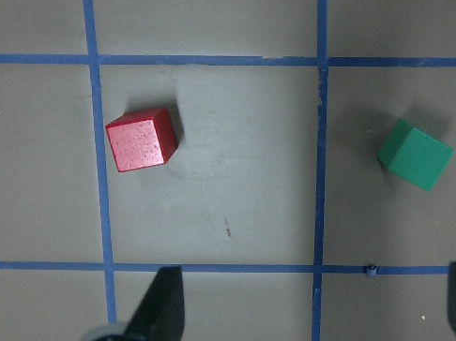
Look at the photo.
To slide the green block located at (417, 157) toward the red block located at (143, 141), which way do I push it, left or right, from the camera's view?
left
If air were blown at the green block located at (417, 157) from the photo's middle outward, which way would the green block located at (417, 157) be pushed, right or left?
right
